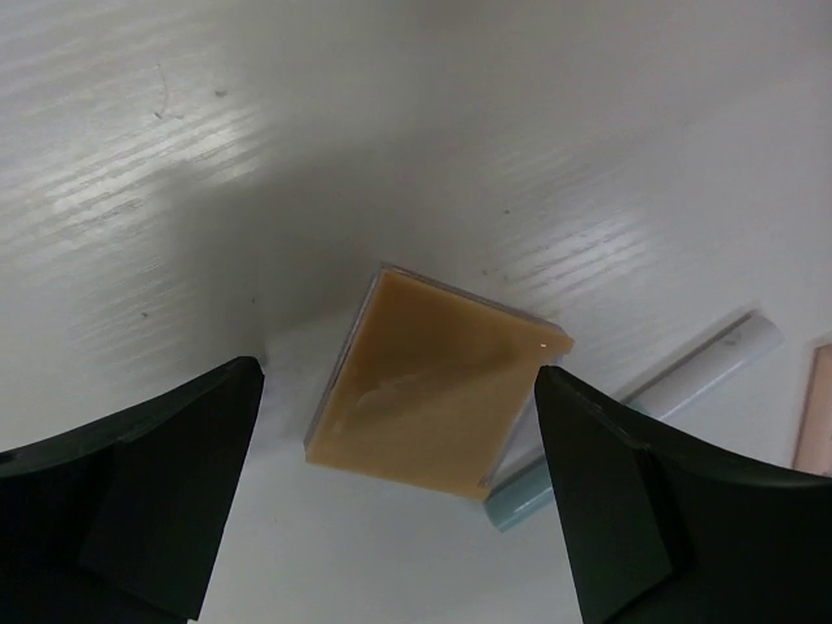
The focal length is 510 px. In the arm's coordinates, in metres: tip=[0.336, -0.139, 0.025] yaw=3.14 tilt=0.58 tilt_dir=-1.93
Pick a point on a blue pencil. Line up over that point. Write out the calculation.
Blue pencil: at (650, 403)
Where the gripper would land: (392, 366)
Offset right in the image ≈ 0.097 m
Offset up in the image ≈ -0.027 m
Image right, in the arm's axes = (cos(yaw), sin(yaw)) = (cos(3.14), sin(3.14)) = (-1.000, 0.002)
Image up, in the arm's axes = (-sin(yaw), cos(yaw)) = (-0.002, -1.000)
Move = offset right * image right + offset up * image up = 0.097 * (-1.000, 0.002) + (-0.027) * (-0.002, -1.000) = (-0.097, 0.027) m
Target = tip + move = (0.336, -0.139) + (-0.097, 0.027) = (0.239, -0.112) m
Length of the move = sqrt((-0.097)^2 + 0.027^2) = 0.101 m
Lined up already (within 0.02 m)? 0.101 >= 0.02, so no
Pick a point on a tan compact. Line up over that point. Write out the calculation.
Tan compact: at (436, 382)
Where the gripper would land: (392, 366)
Offset right in the image ≈ 0.014 m
Offset up in the image ≈ -0.008 m
Image right, in the arm's axes = (cos(yaw), sin(yaw)) = (cos(3.14), sin(3.14)) = (-1.000, 0.002)
Image up, in the arm's axes = (-sin(yaw), cos(yaw)) = (-0.002, -1.000)
Move = offset right * image right + offset up * image up = 0.014 * (-1.000, 0.002) + (-0.008) * (-0.002, -1.000) = (-0.014, 0.008) m
Target = tip + move = (0.336, -0.139) + (-0.014, 0.008) = (0.322, -0.131) m
Length of the move = sqrt((-0.014)^2 + 0.008^2) = 0.016 m
Lined up already (within 0.02 m)? 0.016 < 0.02, so yes
